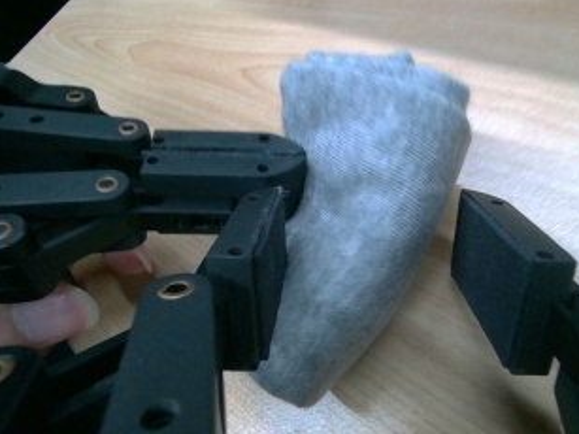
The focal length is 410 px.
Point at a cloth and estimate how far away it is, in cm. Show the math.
Position in the image: (374, 117)
Opposite edges: (351, 362), (380, 58)
Span in pixels = sqrt((380 - 351)**2 + (362 - 58)**2) = 305 px
Real span ~ 6.4 cm
Depth = focal length * real span / span in pixels = 410 * 6.4 / 305 = 8.6 cm
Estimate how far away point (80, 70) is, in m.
0.29
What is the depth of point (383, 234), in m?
0.08
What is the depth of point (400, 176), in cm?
8.1
